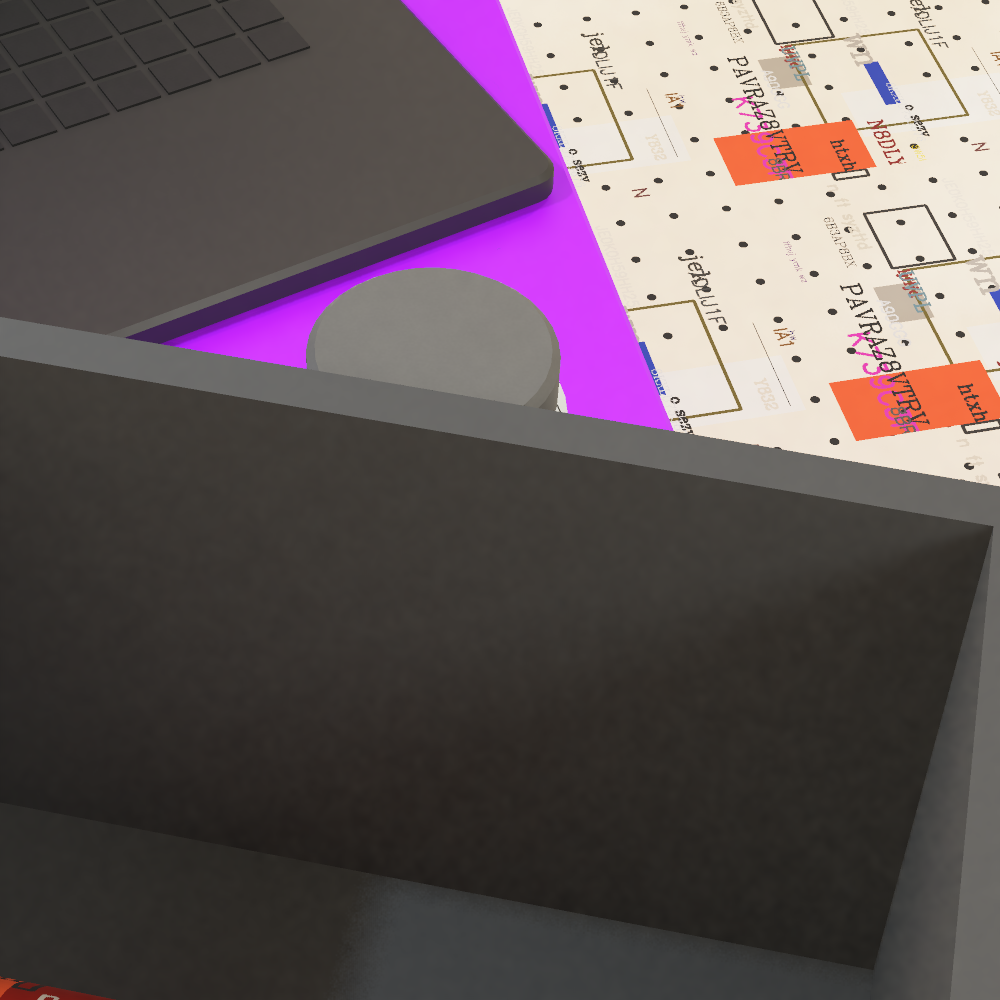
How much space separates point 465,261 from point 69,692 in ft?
0.828

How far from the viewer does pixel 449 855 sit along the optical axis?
0.625m

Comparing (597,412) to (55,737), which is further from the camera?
(597,412)

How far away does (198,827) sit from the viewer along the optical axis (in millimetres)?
639

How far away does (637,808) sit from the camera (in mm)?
595

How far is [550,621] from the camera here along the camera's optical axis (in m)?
0.551

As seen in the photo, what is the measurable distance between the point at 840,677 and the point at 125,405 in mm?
166

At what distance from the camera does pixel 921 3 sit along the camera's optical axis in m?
1.961

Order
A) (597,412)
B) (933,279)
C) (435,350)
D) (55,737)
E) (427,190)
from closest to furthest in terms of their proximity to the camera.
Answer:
1. (435,350)
2. (55,737)
3. (597,412)
4. (427,190)
5. (933,279)

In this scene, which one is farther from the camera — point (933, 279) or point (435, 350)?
point (933, 279)

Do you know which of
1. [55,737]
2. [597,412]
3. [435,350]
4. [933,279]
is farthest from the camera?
[933,279]

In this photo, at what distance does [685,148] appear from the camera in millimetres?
1829

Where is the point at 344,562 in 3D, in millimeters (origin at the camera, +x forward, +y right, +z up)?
(550, -35, -14)

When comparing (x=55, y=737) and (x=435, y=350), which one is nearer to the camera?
(x=435, y=350)

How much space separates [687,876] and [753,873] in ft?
0.056

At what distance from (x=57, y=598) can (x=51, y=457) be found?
4.9 cm

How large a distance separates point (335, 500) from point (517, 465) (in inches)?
1.75

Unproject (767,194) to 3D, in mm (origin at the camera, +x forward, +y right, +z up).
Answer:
(1797, 194, 221)

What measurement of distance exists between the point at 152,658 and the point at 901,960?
0.617ft

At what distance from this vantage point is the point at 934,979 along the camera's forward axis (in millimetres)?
460

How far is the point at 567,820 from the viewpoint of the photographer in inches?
23.77

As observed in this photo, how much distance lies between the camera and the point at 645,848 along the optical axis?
60.6cm

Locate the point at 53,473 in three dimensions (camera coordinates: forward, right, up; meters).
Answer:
(0.548, -0.099, 0.006)
